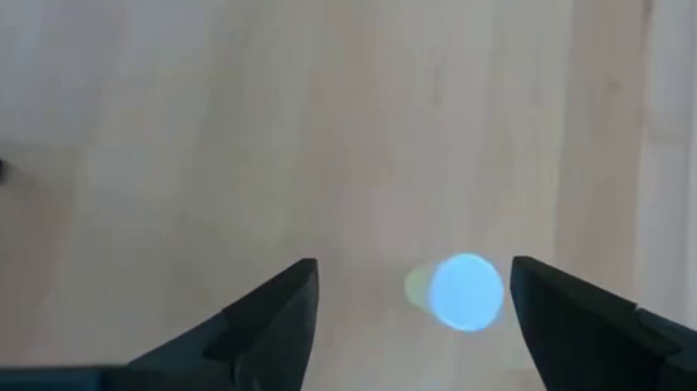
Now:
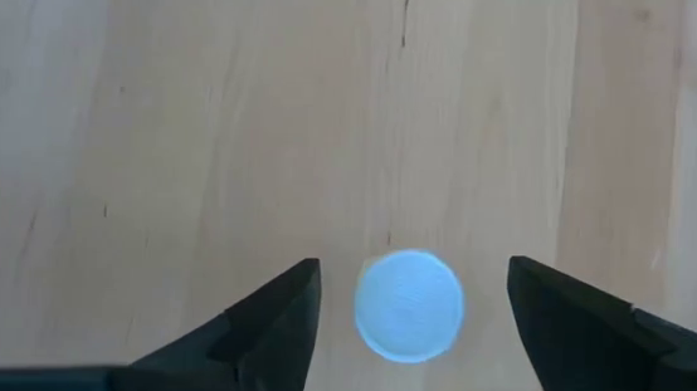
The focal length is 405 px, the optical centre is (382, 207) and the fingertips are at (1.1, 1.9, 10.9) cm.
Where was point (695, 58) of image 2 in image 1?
[652, 114]
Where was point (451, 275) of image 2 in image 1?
[495, 273]
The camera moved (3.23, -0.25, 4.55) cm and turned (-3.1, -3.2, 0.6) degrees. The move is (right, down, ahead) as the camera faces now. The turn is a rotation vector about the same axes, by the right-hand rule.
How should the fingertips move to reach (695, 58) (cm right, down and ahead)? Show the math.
Match in image 1: (652, 114)
Lens distortion: small
With the camera's turn undone = (652, 114) rotated by (3.1, 3.2, -0.6) degrees = (689, 83)
Shift in y = 83 - 58 = 25 px
Pixels from centre = 83 - 207 = -124 px
Depth = (focal length * move down - pixels from centre * move ahead) / shift = (405 * (-0.25) - (-124) * 4.55) / 25 = (-101.25 - (-564.2)) / 25 = 462.95 / 25 = 18.5 cm
Right of the camera: about 14.6 cm
Down from the camera: about -7.0 cm
Offset = (right, down, depth) - fingertips = (14.6, -7.0, 18.5) - (1.1, 1.9, 10.9) = (13.5, -8.9, 7.6) cm
Would the fingertips close on that exact spot? no
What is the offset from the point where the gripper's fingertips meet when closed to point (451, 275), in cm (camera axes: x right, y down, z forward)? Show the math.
Match in image 1: (495, 273)
Lens distortion: small
With the camera's turn undone = (495, 273) rotated by (3.1, 3.2, -0.6) degrees = (519, 250)
Shift in x = 519 - 451 = 68 px
Pixels from centre = 519 - 382 = 137 px
Depth = (focal length * move right - pixels from centre * move ahead) / shift = (405 * 3.23 - 137 * 4.55) / 68 = (1308.15 - 623.35) / 68 = 684.8 / 68 = 10.1 cm
Right of the camera = (x - centre x) * depth / focal length = (451 - 382) * 10.1 / 405 = 1.7 cm
Down from the camera = (y - centre y) * depth / focal length = (275 - 207) * 10.1 / 405 = 1.7 cm
Offset = (right, down, depth) - fingertips = (1.7, 1.7, 10.1) - (1.1, 1.9, 10.9) = (0.6, -0.2, -0.8) cm
Would the fingertips close on that exact spot? yes
